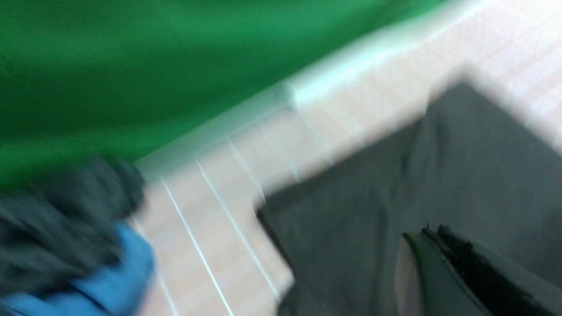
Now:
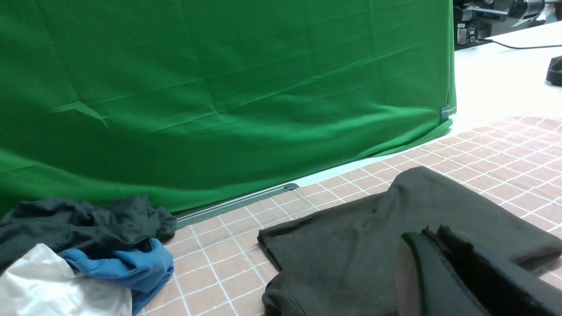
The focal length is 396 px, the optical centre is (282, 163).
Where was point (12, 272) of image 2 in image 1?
out of view
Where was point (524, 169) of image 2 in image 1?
out of view
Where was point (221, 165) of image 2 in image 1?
[195, 103]
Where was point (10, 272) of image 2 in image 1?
out of view
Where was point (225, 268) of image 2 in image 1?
[221, 262]
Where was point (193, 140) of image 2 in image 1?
[150, 80]
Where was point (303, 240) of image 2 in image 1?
[315, 215]
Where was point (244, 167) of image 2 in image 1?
[225, 100]
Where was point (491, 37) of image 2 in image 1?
out of view
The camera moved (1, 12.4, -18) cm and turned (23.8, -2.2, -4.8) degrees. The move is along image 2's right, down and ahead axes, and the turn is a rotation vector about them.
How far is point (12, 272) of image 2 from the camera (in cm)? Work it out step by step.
Match in image 1: out of view, so can't triangulate
Estimated depth ≈ 39.8 cm
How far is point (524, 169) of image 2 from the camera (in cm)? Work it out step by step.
Match in image 1: out of view, so can't triangulate
Estimated depth ≈ 69.3 cm
